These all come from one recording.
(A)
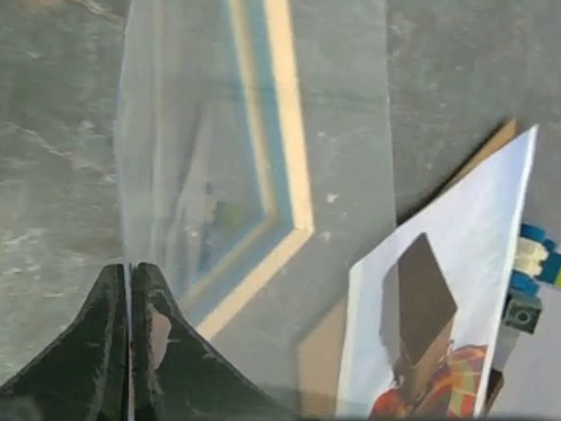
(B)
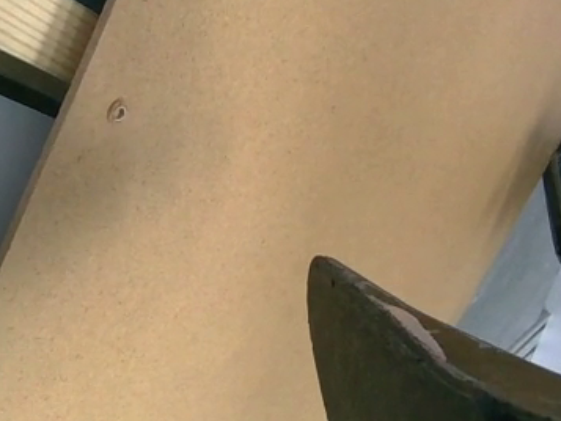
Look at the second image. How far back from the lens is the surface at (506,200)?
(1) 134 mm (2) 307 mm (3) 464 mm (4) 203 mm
(3) 464 mm
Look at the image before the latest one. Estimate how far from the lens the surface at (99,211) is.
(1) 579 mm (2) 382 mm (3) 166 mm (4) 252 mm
(4) 252 mm
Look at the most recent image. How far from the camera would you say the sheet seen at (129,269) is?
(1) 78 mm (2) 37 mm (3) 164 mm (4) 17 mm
(3) 164 mm
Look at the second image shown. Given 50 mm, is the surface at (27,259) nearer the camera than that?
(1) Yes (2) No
(2) No
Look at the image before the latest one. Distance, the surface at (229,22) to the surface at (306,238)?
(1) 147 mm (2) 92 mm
(1) 147 mm
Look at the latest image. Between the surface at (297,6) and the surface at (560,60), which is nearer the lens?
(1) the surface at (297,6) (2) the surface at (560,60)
(1) the surface at (297,6)
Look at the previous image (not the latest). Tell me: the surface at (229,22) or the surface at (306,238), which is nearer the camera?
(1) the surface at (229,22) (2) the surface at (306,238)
(1) the surface at (229,22)
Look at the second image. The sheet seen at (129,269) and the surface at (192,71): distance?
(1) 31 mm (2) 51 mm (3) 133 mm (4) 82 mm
(2) 51 mm
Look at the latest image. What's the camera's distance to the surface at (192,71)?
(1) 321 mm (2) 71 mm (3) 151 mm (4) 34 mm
(3) 151 mm
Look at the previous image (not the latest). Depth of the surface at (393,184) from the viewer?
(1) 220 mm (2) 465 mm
(2) 465 mm
